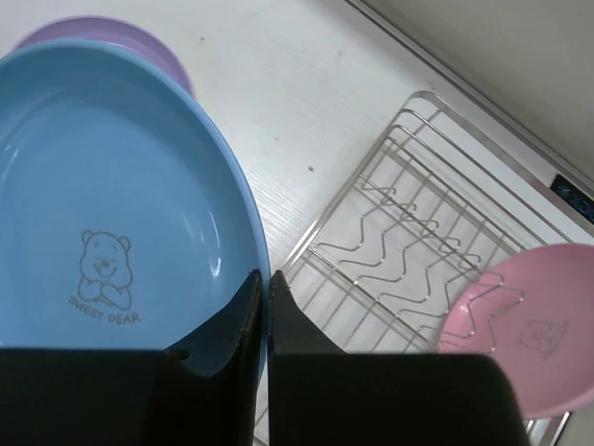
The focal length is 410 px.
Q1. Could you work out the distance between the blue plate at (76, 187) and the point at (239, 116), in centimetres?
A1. approx 31.4 cm

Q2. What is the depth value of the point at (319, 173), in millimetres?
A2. Somewhere near 496 mm.

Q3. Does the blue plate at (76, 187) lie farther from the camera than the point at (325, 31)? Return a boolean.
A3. false

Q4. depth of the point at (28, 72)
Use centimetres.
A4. Close to 17.7 cm.

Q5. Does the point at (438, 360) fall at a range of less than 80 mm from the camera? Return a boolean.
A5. true

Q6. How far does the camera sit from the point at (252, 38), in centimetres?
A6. Depth: 50.9 cm.

